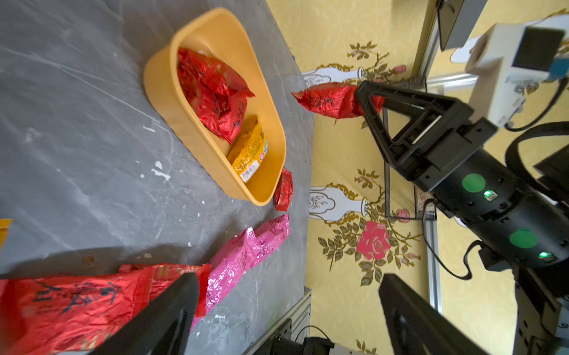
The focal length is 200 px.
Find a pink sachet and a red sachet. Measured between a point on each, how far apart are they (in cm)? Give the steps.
Pink sachet: at (247, 249), depth ≈ 32.2 cm
Red sachet: at (329, 99), depth ≈ 20.3 cm
Gap in the image plane ≈ 21.5 cm
Depth gap = 32.2 - 20.3 = 11.9 cm
Total distance = sqrt(gap in the image plane^2 + depth gap^2) = sqrt(21.5^2 + 11.9^2) = 24.6 cm
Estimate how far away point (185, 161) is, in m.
0.265
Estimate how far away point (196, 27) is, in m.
0.204
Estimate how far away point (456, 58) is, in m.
0.637
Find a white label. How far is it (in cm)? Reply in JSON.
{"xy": [246, 173], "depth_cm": 34.6}
